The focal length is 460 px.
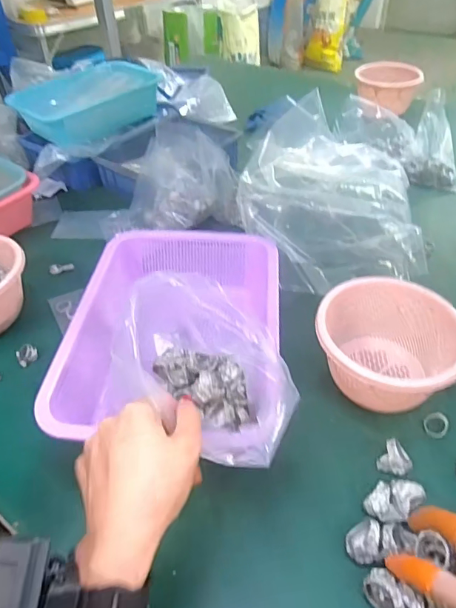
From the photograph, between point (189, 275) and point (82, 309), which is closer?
point (189, 275)

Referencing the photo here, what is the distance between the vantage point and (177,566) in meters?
0.406

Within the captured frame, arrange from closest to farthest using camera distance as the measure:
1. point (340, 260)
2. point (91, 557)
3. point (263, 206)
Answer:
1. point (91, 557)
2. point (263, 206)
3. point (340, 260)

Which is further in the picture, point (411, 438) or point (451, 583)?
point (411, 438)

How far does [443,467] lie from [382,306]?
0.183 meters

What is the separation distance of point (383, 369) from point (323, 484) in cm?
16.7

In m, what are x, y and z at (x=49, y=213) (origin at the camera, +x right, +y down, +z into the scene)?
(-0.322, -0.164, 0.813)

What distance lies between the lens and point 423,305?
1.721 feet

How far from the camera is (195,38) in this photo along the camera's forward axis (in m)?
2.432

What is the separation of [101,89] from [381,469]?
0.837m

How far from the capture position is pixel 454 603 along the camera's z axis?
33.3 centimetres

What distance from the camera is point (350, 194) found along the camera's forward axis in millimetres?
715

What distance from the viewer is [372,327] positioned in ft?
1.851

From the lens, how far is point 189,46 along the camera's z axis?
8.078ft

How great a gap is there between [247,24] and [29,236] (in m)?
2.298

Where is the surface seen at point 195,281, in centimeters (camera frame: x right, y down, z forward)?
(-2.7, -2.0, 38.1)

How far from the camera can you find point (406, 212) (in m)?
0.673

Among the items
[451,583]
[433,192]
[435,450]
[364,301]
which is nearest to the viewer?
[451,583]

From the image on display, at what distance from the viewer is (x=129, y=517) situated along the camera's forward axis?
283 mm

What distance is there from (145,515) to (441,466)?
317mm

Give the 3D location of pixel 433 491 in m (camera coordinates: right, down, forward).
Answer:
(0.193, 0.175, 0.446)

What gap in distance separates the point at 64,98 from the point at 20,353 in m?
0.573

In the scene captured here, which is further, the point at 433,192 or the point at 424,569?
the point at 433,192
